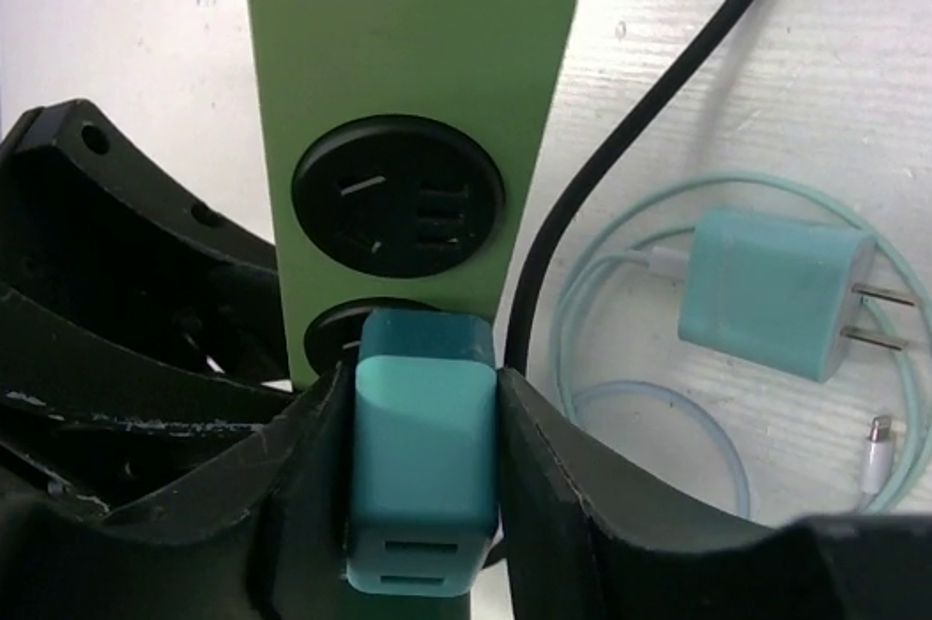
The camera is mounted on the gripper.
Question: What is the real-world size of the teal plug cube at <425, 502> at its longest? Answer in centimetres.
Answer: 5.4 cm

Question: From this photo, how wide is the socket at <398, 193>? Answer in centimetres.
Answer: 3.5 cm

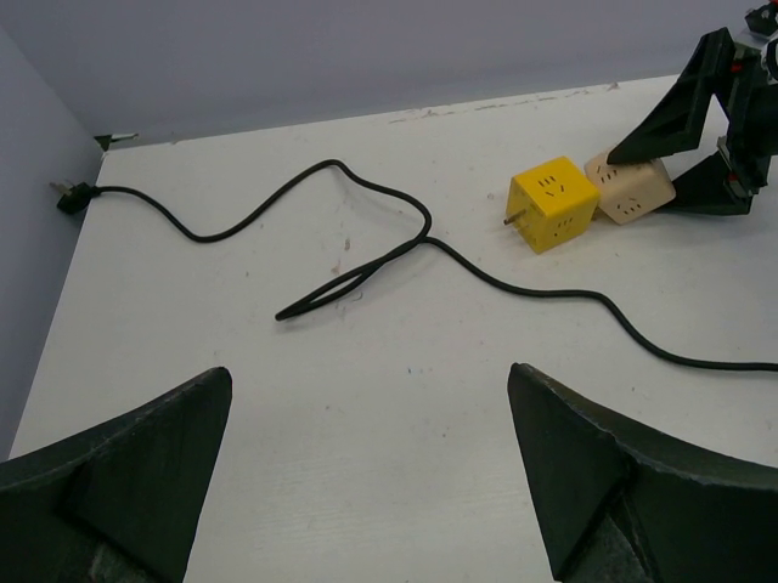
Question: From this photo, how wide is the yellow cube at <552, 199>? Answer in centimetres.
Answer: 8.1 cm

